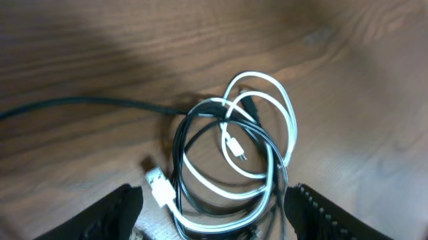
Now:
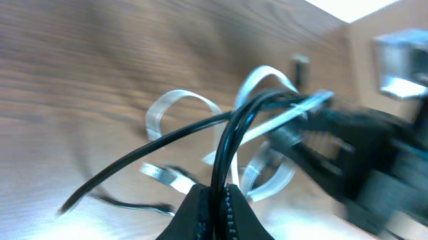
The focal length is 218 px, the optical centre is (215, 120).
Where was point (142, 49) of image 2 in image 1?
[82, 27]
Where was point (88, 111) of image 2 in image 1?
[20, 196]
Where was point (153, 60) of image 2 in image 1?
[112, 41]
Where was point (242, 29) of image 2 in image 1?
out of view
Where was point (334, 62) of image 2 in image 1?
out of view
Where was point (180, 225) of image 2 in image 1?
on the gripper
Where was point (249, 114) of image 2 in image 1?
moved
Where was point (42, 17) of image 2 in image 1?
out of view
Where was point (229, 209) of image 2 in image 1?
on the gripper
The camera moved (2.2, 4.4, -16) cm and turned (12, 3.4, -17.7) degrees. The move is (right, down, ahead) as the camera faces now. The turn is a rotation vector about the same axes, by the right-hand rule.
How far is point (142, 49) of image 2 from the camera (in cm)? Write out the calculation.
Same point in image 1: (82, 27)
Lens distortion: small
Without the rotation = (82, 27) rotated by (-12, -3.4, 17.7) degrees = (102, 39)
Disparity in x = 102 - 142 = -40 px
Pixels from centre = 102 - 215 = -113 px
Depth = (focal length * move right - pixels from centre * move ahead) / disparity = (218 * 2.2 - (-113) * (-16)) / (-40) = (479.6 - 1808) / (-40) = -1328.4 / (-40) = 33.2 cm
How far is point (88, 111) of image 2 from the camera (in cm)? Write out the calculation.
Same point in image 1: (20, 196)
Lens distortion: small
Without the rotation = (20, 196) rotated by (-12, -3.4, 17.7) degrees = (-44, 181)
Disparity in x = -44 - 88 = -132 px
Pixels from centre = -44 - 215 = -259 px
Depth = (focal length * move right - pixels from centre * move ahead) / disparity = (218 * 2.2 - (-259) * (-16)) / (-132) = (479.6 - 4144) / (-132) = -3664.4 / (-132) = 27.8 cm
